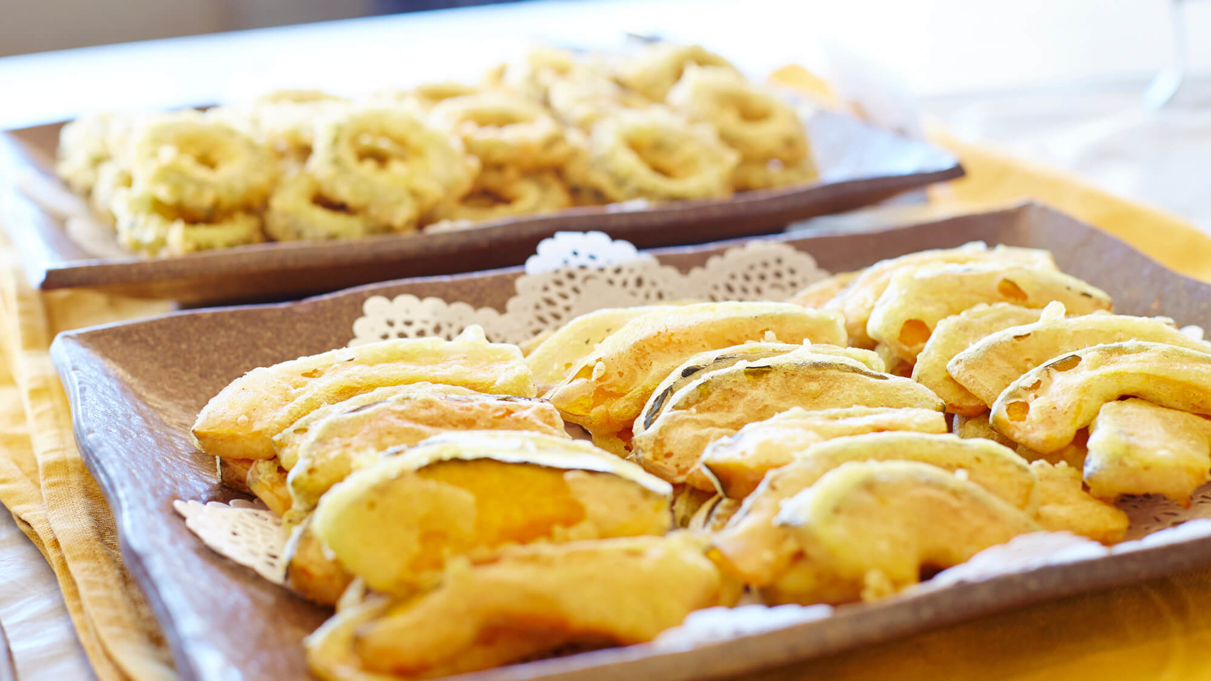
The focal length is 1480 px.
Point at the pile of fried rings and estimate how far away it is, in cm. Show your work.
Position in the image: (438, 153)
Edge pixels: (69, 183), (795, 117)
Span in pixels = √((795 - 69)² + (183 - 117)²) = 729 px
Physical span ≈ 30.7 cm
Distance from the camera = focal length × physical span / span in pixels = 1480 × 30.7 / 729 = 62.3 cm
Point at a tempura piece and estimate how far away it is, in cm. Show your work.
Position in the image: (482, 503)
Edge pixels: (315, 525), (666, 483)
Span in pixels = √((666 - 315)² + (525 - 483)²) = 354 px
Physical span ≈ 8.2 cm
Distance from the camera = focal length × physical span / span in pixels = 1480 × 8.2 / 354 = 34.3 cm
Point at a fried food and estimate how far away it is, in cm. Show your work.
Position in the image: (527, 609)
Edge pixels: (309, 653), (716, 569)
Span in pixels = √((716 - 309)² + (653 - 569)²) = 416 px
Physical span ≈ 9.2 cm
Distance from the camera = focal length × physical span / span in pixels = 1480 × 9.2 / 416 = 32.7 cm
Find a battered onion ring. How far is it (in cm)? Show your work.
Position in the image: (389, 165)
Edge pixels: (312, 152), (472, 181)
Span in pixels = √((472 - 312)² + (181 - 152)²) = 163 px
Physical span ≈ 6.4 cm
Distance from the camera = focal length × physical span / span in pixels = 1480 × 6.4 / 163 = 58.1 cm
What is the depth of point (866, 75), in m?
0.732
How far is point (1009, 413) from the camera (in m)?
0.395
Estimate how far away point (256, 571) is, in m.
0.364
